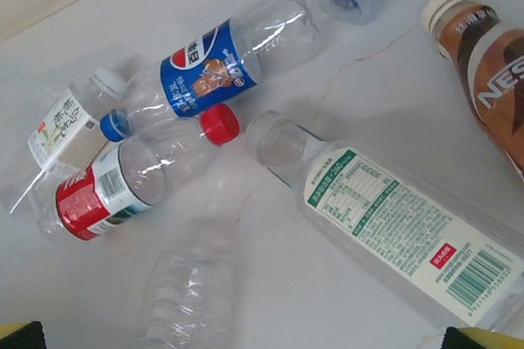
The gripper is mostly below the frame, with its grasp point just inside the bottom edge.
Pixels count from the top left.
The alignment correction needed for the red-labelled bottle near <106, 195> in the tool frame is 12.0 cm to the left and 8.6 cm down.
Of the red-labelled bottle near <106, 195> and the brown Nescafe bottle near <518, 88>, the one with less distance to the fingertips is the brown Nescafe bottle.
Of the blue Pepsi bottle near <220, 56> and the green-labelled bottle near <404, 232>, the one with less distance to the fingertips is the green-labelled bottle.
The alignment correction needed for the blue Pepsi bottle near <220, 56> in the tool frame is 1.8 cm to the left and 2.9 cm up.
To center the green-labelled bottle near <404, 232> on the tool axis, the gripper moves 8.3 cm to the right and 3.5 cm down.
